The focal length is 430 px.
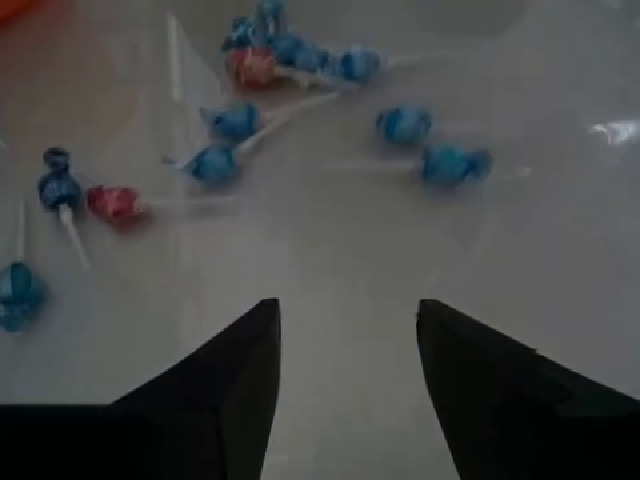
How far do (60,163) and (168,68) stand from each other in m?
0.113

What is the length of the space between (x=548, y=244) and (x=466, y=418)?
15.7 centimetres

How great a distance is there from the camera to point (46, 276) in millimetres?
222

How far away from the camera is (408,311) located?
0.646ft

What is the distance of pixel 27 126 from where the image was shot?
29.1 centimetres

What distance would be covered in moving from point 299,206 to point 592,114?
183 mm

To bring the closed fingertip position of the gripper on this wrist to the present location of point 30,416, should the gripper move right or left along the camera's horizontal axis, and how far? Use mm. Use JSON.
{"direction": "left", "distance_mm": 32}

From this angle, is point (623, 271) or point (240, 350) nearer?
point (240, 350)

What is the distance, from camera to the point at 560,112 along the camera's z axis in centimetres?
26.0

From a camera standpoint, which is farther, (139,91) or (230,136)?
(139,91)

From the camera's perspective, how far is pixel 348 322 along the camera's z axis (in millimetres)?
196

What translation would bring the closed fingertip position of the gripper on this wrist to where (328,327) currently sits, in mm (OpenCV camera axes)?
(-5, 20, 86)

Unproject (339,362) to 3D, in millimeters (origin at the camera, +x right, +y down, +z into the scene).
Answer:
(8, 53, 186)

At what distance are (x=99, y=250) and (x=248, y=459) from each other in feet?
0.623

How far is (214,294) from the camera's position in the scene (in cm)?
20.9

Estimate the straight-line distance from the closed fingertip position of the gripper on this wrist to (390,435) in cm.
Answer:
8.5

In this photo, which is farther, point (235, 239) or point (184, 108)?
point (184, 108)

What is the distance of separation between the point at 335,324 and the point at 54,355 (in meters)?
0.131

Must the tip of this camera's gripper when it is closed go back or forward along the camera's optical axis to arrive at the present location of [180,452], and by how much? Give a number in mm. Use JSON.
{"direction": "back", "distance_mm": 64}

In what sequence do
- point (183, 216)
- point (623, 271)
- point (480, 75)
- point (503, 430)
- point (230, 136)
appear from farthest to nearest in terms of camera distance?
point (480, 75) → point (230, 136) → point (183, 216) → point (623, 271) → point (503, 430)

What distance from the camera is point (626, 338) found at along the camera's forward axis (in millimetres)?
183

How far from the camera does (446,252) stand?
213 millimetres

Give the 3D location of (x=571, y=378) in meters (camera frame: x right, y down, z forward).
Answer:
(0.039, 0.021, 0.067)

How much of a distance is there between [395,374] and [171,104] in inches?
8.93

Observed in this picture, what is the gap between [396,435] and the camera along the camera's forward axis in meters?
0.169

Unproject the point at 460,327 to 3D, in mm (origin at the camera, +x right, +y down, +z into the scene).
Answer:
(28, 18, 87)

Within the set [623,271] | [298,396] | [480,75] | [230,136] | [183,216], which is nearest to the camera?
[298,396]
